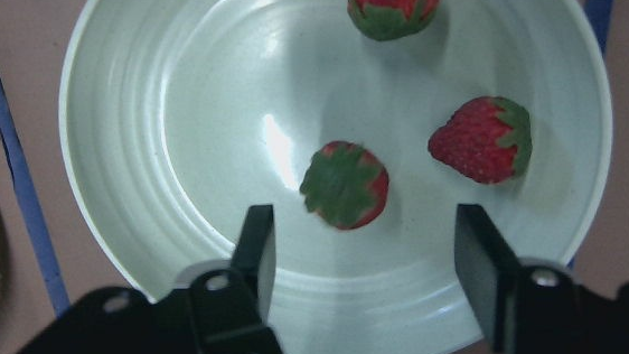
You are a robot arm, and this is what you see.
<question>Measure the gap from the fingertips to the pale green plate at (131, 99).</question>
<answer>My estimate: 10.1 centimeters.</answer>
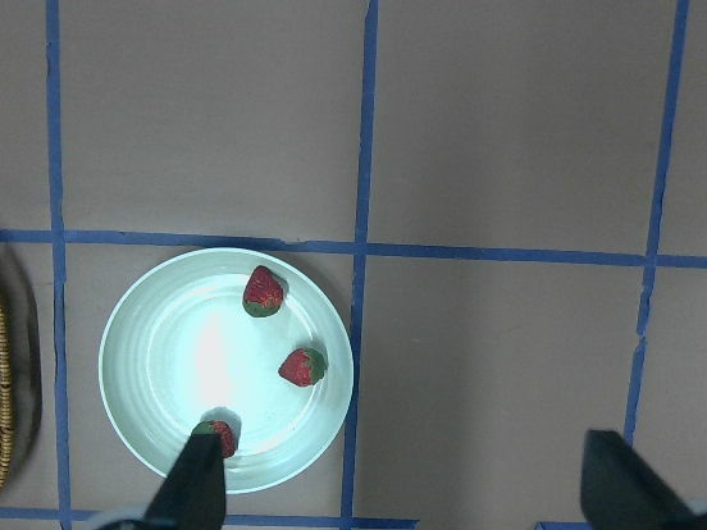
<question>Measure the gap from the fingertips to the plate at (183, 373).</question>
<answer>My estimate: 35.4 centimeters.</answer>
